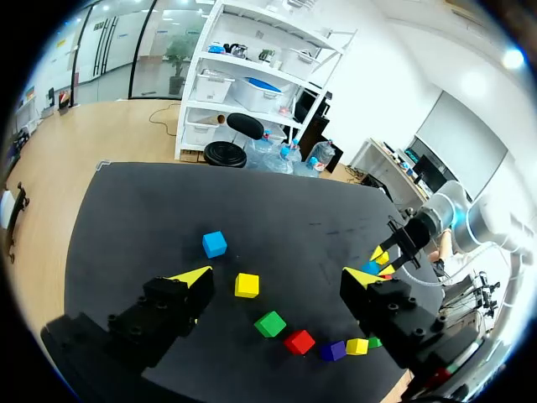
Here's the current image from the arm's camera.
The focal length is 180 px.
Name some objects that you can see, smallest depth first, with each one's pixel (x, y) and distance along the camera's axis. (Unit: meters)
red cube: [299, 342]; 0.197 m
green cube: [271, 323]; 0.207 m
yellow cube: [247, 285]; 0.235 m
blue cube: [214, 243]; 0.258 m
blue cube: [372, 268]; 0.312 m
white plastic storage bin: [211, 86]; 1.044 m
white metal shelf: [263, 68]; 1.053 m
white plastic storage bin: [295, 63]; 1.096 m
black stool: [217, 153]; 1.166 m
white plastic storage bin: [254, 95]; 1.171 m
white metal shelf: [230, 105]; 1.242 m
plastic water bottle: [279, 163]; 1.316 m
plastic water bottle: [300, 169]; 1.438 m
plastic water bottle: [323, 152]; 2.084 m
white desk: [372, 158]; 3.020 m

